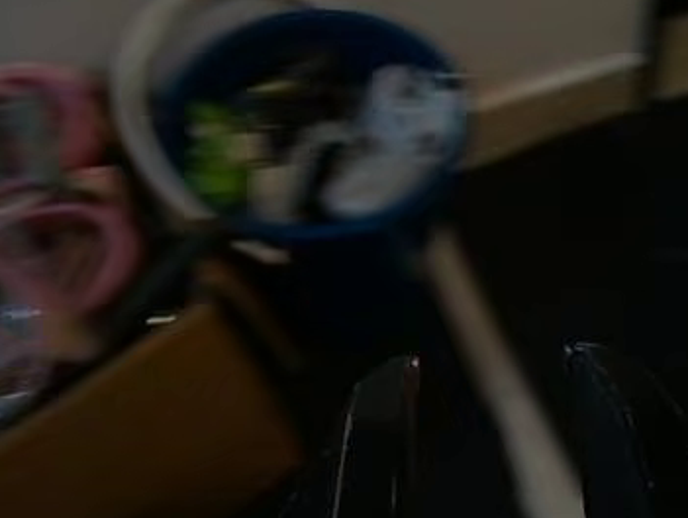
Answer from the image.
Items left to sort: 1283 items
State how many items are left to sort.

1283 items

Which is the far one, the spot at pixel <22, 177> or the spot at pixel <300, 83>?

Farther: the spot at pixel <300, 83>

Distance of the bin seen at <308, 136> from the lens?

It's about 79.6 centimetres away.

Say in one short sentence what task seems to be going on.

A gripper seems to be moving near a cluttered group of containers, perhaps to pick something up, but the exact task is unclear.

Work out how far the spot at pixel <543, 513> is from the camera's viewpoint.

Approximately 80.1 centimetres.

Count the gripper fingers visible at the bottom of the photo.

Two fingers

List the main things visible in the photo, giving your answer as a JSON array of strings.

["blue round container with mixed items inside", "pink rounded objects", "brown box-like object", "pale curved band", "pale strip", "dark gripper fingers", "wall"]

